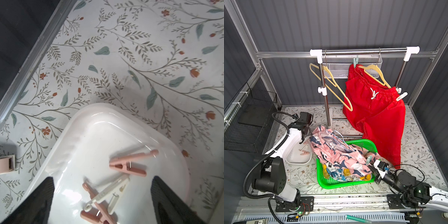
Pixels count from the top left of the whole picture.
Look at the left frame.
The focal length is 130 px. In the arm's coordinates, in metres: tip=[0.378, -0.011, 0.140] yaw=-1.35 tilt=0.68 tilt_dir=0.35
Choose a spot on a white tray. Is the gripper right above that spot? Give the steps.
White tray: at (93, 124)
Spot straight below the gripper: (109, 158)
Error right in the picture: about -0.026 m
Error up in the picture: about 0.055 m
Picture right, in the arm's axes = (cos(yaw), sin(yaw)) = (cos(-1.35), sin(-1.35)) = (0.219, -0.976)
Picture up, in the arm's axes = (-sin(yaw), cos(yaw)) = (0.976, 0.219)
Move = error right * picture right + error up * picture up = -0.026 * (0.219, -0.976) + 0.055 * (0.976, 0.219) = (0.048, 0.037) m
Goal = tip + move = (0.378, -0.011) + (0.048, 0.037) = (0.426, 0.026) m
Length of the move = sqrt(0.048^2 + 0.037^2) = 0.061 m
Lined up (within 0.02 m)? 0.061 >= 0.02, so no
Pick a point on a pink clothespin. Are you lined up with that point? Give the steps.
Pink clothespin: at (104, 212)
Spot straight below the gripper: (109, 158)
Error right in the picture: about -0.008 m
Error up in the picture: about -0.073 m
Picture right, in the arm's axes = (cos(yaw), sin(yaw)) = (cos(-1.35), sin(-1.35)) = (0.219, -0.976)
Picture up, in the arm's axes = (-sin(yaw), cos(yaw)) = (0.976, 0.219)
Move = error right * picture right + error up * picture up = -0.008 * (0.219, -0.976) + (-0.073) * (0.976, 0.219) = (-0.073, -0.008) m
Goal = tip + move = (0.378, -0.011) + (-0.073, -0.008) = (0.305, -0.019) m
Length of the move = sqrt((-0.073)^2 + (-0.008)^2) = 0.073 m
Lined up (within 0.02 m)? 0.073 >= 0.02, so no
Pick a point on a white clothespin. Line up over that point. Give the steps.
White clothespin: at (105, 193)
Spot straight below the gripper: (109, 158)
Error right in the picture: about -0.004 m
Error up in the picture: about -0.046 m
Picture right, in the arm's axes = (cos(yaw), sin(yaw)) = (cos(-1.35), sin(-1.35)) = (0.219, -0.976)
Picture up, in the arm's axes = (-sin(yaw), cos(yaw)) = (0.976, 0.219)
Move = error right * picture right + error up * picture up = -0.004 * (0.219, -0.976) + (-0.046) * (0.976, 0.219) = (-0.046, -0.006) m
Goal = tip + move = (0.378, -0.011) + (-0.046, -0.006) = (0.332, -0.017) m
Length of the move = sqrt((-0.046)^2 + (-0.006)^2) = 0.046 m
Lined up to begin with (within 0.02 m)? 0.046 >= 0.02, so no
